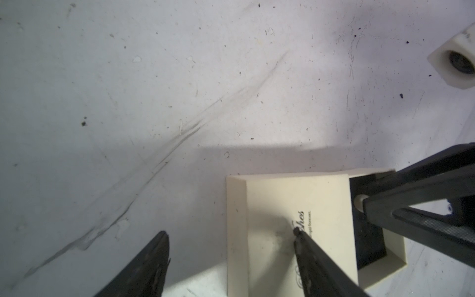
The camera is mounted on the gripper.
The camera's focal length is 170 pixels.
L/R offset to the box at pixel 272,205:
right 0.021 metres
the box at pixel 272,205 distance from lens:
0.094 metres
